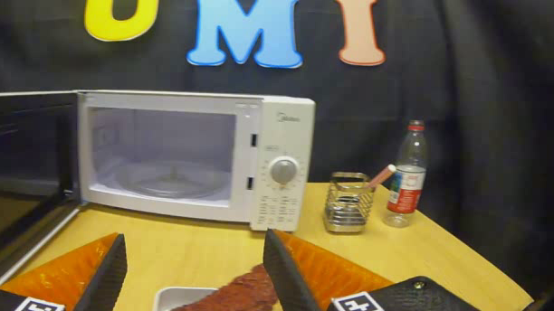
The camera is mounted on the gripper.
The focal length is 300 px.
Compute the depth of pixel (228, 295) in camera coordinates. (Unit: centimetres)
23.1 centimetres
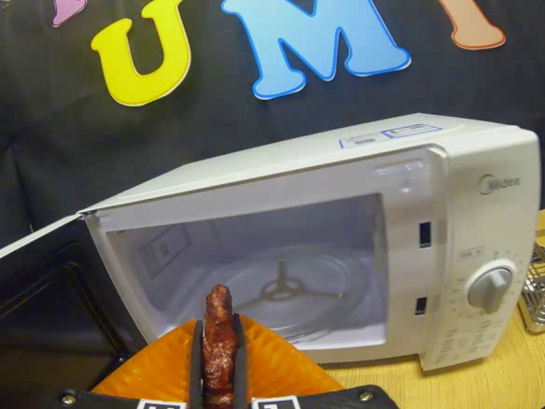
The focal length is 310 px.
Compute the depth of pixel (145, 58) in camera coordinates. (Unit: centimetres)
61.8 centimetres
